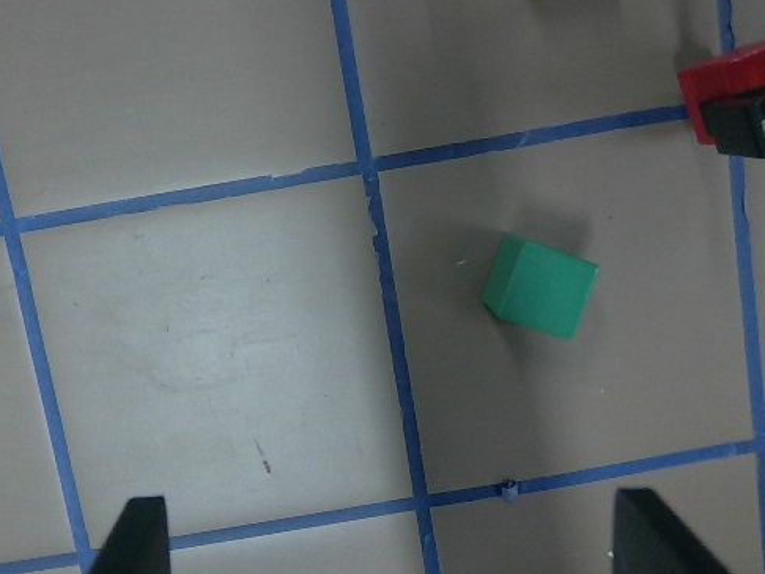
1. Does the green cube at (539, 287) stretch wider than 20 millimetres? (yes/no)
yes
